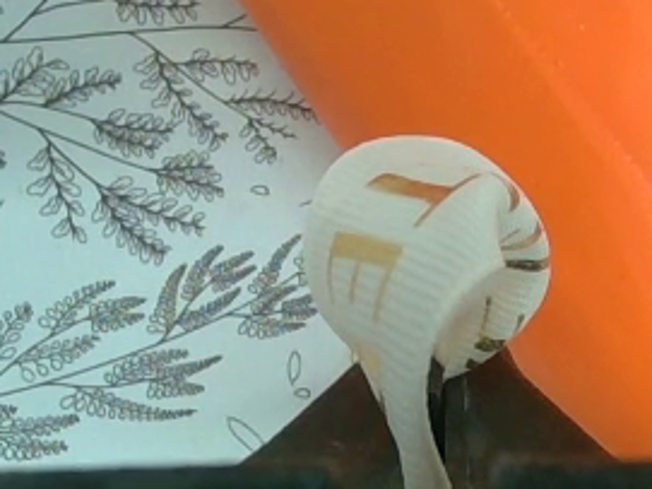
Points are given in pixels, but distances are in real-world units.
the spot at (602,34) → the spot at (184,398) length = 131 mm.
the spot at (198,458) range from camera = 230 mm.
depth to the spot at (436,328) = 99 mm.
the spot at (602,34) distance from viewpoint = 150 mm.
